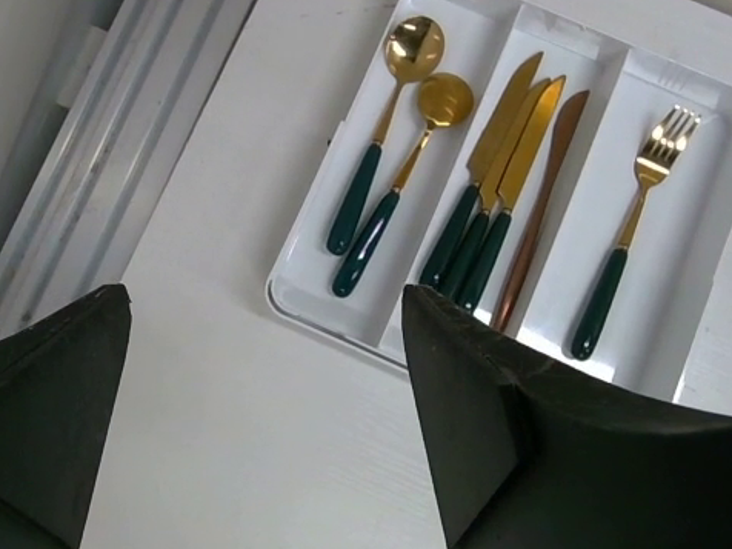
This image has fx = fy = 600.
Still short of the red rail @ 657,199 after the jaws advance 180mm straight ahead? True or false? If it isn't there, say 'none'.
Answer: none
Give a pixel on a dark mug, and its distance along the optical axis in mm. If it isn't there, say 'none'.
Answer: none
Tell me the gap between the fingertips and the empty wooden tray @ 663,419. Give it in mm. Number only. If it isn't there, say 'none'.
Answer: none
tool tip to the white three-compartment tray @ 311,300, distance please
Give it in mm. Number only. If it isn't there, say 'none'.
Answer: 275
